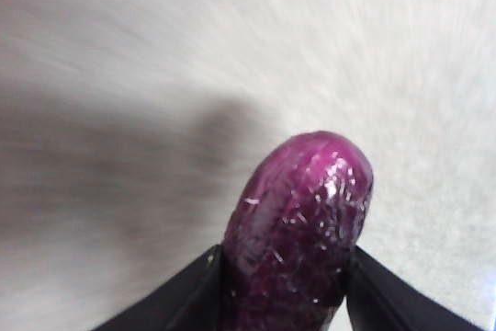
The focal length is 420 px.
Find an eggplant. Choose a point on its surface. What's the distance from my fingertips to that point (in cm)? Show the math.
Where the fingertips would meet: at (283, 257), depth: about 13.3 cm
Eggplant: at (295, 237), depth: about 10.5 cm
Ahead = object depth - fingertip depth = 10.5 - 13.3 = -2.8 cm
Right of the fingertips: about 0.3 cm
Down from the fingertips: about -1.1 cm
Total distance = sqrt(ahead^2 + right^2 + down^2) = sqrt((-2.8)^2 + 0.3^2 + (-1.1)^2) = 3.0 cm
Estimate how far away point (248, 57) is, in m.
0.20
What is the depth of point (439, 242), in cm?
21.4
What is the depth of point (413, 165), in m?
0.21
